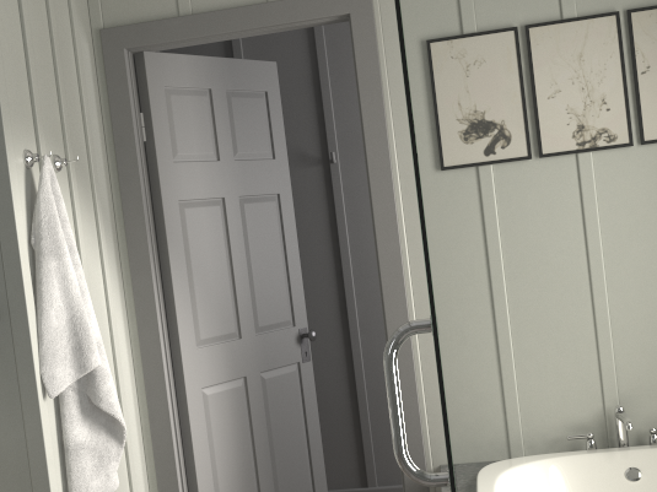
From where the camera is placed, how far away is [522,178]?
105cm

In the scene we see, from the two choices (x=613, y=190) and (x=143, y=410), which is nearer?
(x=613, y=190)

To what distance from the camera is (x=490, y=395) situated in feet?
3.47

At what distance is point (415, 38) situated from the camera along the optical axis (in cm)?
106

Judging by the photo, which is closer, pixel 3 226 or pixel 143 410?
pixel 3 226

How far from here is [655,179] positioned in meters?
1.04

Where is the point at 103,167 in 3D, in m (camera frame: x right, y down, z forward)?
(-0.83, -0.29, 3.96)

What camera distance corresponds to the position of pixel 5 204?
9.87ft

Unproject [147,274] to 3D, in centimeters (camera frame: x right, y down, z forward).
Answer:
(-67, 10, 400)

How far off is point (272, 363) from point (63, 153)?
1.41 metres

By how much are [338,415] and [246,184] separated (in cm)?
141

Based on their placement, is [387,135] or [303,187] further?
[303,187]

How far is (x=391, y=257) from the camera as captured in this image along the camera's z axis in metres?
3.92

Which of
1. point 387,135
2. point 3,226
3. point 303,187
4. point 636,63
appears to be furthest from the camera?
point 303,187

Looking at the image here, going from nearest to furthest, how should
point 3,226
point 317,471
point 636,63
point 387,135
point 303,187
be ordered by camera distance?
1. point 636,63
2. point 3,226
3. point 387,135
4. point 317,471
5. point 303,187

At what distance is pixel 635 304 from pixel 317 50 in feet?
14.2

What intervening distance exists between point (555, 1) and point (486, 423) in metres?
0.40

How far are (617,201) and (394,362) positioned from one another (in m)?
0.48

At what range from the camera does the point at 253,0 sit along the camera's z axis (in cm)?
397

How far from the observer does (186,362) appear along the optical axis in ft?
13.4

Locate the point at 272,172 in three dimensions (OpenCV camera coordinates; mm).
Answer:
(-241, -312, 4612)

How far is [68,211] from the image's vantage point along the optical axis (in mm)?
3496

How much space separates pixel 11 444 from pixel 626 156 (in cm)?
240
